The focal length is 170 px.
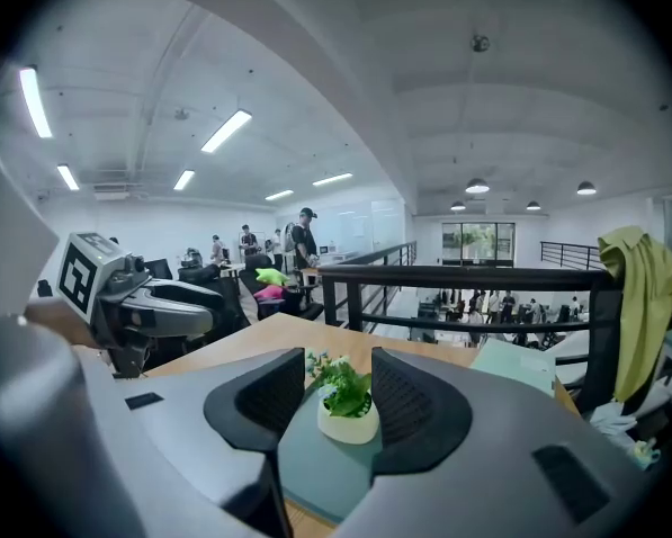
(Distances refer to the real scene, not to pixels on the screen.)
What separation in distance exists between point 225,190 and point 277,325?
20.247 feet

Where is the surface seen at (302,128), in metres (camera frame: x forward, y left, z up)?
(3.044, 0.754, 3.046)

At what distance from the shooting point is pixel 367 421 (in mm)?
250

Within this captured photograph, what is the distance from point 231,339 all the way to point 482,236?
7564 millimetres

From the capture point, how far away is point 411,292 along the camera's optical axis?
3058 millimetres

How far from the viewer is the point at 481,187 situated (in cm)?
262.7

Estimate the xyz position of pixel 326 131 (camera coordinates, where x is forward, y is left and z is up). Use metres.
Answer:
(3.191, 0.220, 3.095)

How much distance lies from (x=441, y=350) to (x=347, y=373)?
41.7cm

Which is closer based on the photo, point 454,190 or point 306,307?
point 306,307

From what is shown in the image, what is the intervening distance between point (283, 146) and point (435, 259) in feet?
20.76

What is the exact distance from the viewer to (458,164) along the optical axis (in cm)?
381.6

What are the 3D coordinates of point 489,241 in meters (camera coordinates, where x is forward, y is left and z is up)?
(5.003, -5.709, 1.008)

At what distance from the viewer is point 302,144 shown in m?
3.68

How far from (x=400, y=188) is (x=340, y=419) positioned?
373.5 cm

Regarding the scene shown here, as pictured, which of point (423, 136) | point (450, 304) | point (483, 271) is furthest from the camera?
point (450, 304)

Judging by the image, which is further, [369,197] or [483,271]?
[369,197]

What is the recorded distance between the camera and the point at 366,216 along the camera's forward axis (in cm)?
514.1

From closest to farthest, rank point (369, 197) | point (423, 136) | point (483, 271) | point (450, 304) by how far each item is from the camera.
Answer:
point (483, 271)
point (423, 136)
point (369, 197)
point (450, 304)

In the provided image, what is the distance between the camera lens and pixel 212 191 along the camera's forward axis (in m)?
4.57

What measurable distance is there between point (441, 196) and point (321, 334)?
6.90 meters

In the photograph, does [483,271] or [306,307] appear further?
[306,307]

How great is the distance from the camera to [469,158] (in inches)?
132.91

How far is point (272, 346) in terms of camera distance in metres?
0.63
